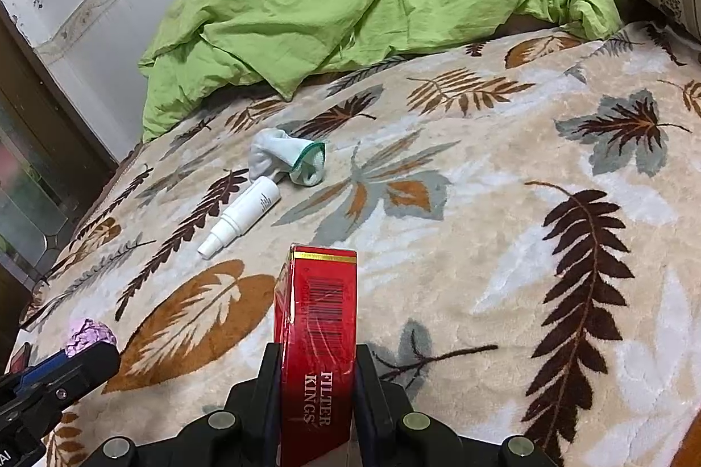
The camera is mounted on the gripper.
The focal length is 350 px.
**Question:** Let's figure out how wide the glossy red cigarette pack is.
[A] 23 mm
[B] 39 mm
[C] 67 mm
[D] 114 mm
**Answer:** A

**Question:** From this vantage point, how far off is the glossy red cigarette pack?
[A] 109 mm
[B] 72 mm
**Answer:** A

